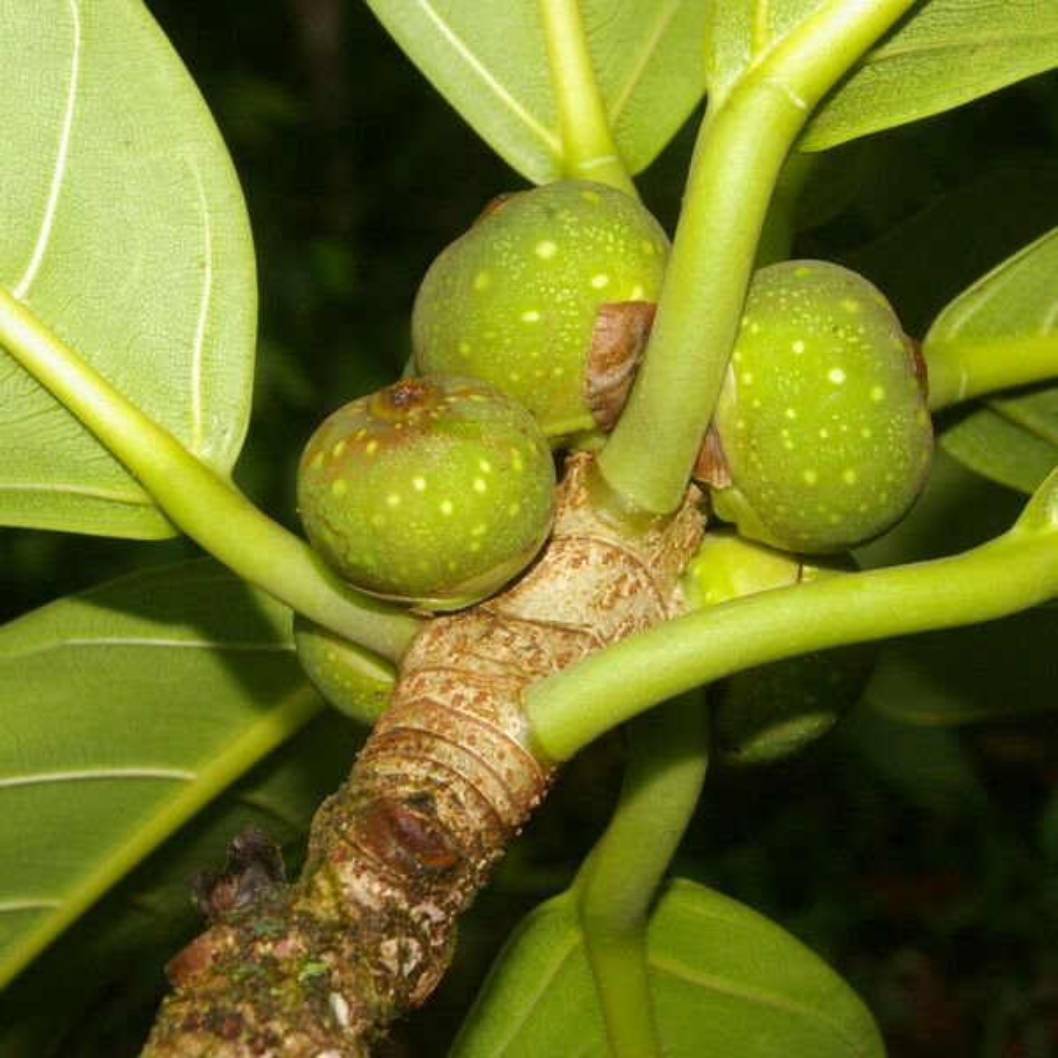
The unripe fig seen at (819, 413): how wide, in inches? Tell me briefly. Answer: In reality, the unripe fig seen at (819, 413) is 0.8 in wide.
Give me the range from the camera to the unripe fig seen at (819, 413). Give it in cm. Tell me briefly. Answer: The unripe fig seen at (819, 413) appears at a camera distance of 17.8 cm.
